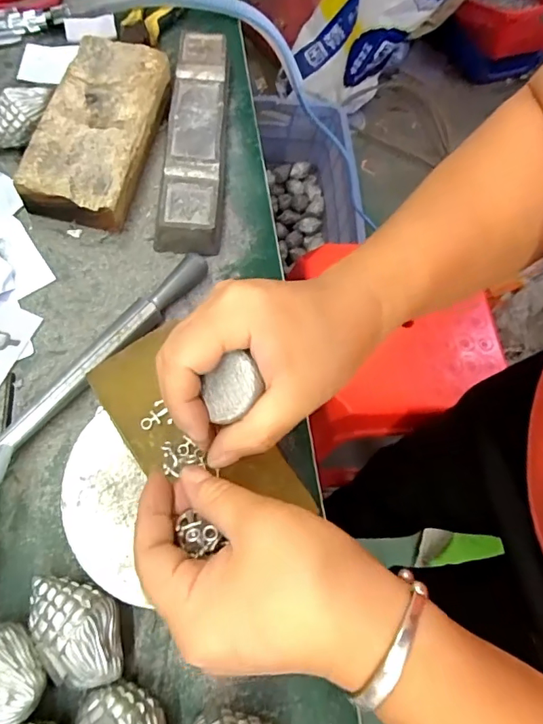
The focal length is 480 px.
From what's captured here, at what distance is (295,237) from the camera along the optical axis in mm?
1251

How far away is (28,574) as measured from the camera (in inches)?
11.94

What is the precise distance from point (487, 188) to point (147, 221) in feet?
0.89

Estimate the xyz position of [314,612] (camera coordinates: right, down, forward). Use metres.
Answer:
(0.014, 0.087, 0.176)

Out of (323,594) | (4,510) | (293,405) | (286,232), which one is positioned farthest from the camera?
(286,232)

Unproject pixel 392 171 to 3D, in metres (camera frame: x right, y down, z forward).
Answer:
(0.340, -0.549, 1.403)

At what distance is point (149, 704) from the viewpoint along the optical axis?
265 millimetres

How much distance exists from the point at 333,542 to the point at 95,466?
17.7 cm

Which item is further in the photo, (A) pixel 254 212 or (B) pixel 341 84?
(B) pixel 341 84

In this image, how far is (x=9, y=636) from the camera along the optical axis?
260mm

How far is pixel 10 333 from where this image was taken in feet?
1.18

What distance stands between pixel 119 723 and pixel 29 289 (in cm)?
30.0

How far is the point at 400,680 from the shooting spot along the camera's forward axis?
0.579ft

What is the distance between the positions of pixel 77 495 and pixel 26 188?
24.9 cm

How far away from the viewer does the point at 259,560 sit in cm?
18.6

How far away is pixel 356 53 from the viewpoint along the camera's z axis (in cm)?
123.0

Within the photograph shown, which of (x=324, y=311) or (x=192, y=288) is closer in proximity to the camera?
(x=324, y=311)

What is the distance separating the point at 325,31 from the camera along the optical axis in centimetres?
128.4

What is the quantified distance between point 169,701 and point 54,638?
0.09 meters

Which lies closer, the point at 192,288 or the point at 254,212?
the point at 192,288

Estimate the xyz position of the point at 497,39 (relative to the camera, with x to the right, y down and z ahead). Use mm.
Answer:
(650, -940, 1433)

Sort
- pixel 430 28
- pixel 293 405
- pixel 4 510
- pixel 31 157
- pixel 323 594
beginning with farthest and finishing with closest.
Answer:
pixel 430 28
pixel 31 157
pixel 4 510
pixel 293 405
pixel 323 594

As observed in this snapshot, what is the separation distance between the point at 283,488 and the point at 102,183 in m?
0.29
